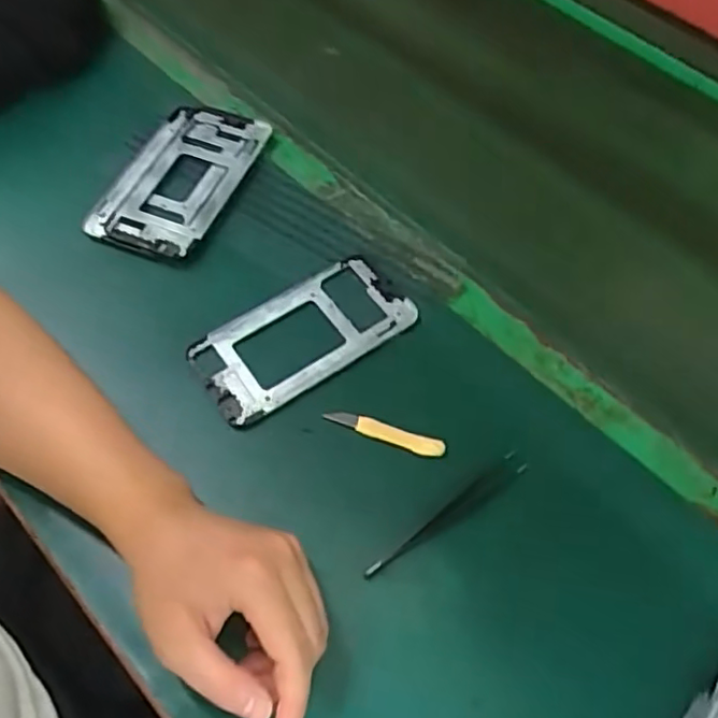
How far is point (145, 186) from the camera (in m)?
0.527
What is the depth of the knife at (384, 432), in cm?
43.6
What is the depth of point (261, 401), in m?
0.465
